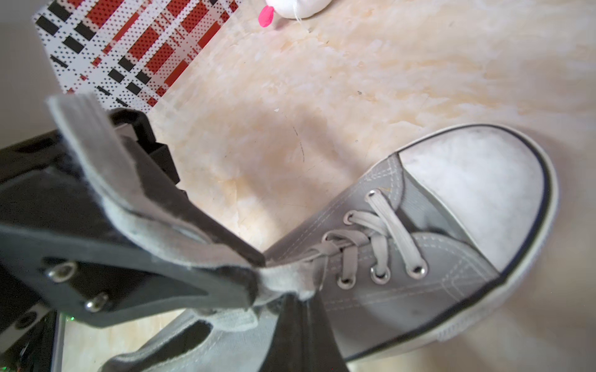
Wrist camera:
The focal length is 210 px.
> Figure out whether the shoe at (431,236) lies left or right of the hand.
right
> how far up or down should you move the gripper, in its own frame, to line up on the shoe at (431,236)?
up by 0.024 metres
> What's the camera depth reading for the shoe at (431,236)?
about 0.096 metres
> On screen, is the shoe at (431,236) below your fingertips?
no
